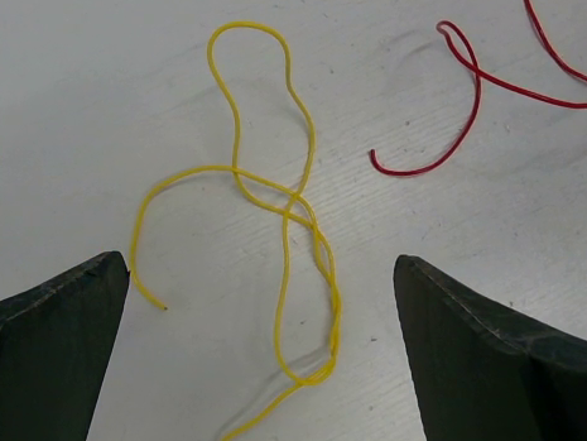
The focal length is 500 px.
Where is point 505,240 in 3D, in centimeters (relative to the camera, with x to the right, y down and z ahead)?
(14.2, 1.3, 33.7)

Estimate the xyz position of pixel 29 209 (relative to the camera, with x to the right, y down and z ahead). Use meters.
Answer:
(-0.174, -0.007, 0.319)

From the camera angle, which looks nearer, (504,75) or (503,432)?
(503,432)

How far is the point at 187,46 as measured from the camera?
0.336 meters

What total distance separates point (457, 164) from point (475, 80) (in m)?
0.062

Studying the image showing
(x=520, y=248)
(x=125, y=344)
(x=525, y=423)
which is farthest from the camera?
(x=520, y=248)

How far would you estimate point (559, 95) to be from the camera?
1.146 ft

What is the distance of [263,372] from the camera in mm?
318

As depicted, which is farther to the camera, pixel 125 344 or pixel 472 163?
pixel 472 163

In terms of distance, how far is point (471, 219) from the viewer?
33.7 centimetres

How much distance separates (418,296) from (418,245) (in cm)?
21.1

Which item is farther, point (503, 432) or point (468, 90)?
point (468, 90)

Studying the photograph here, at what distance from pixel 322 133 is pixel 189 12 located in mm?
126

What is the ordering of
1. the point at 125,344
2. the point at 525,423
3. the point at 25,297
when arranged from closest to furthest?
the point at 525,423 < the point at 25,297 < the point at 125,344

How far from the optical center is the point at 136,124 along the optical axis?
1.078ft

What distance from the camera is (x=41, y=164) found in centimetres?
32.2

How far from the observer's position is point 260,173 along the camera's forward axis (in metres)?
0.330

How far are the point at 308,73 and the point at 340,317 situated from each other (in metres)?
0.166

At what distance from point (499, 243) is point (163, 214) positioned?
0.225 m

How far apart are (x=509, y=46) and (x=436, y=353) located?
306 millimetres

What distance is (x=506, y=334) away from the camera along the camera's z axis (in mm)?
87

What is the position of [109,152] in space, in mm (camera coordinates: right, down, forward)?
(-123, -46, 326)

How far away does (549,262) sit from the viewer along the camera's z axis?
33.7 cm
